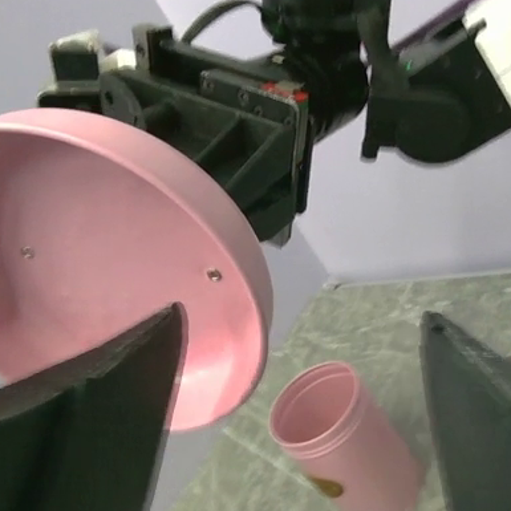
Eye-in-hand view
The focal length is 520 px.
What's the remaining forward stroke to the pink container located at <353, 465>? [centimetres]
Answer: 8.6
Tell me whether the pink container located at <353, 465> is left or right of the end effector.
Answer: right
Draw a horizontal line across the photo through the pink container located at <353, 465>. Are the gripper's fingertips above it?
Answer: yes
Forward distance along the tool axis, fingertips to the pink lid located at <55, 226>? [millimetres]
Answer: 29
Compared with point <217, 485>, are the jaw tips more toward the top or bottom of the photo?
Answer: top
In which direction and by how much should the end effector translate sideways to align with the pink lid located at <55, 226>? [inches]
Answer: left: 3.1
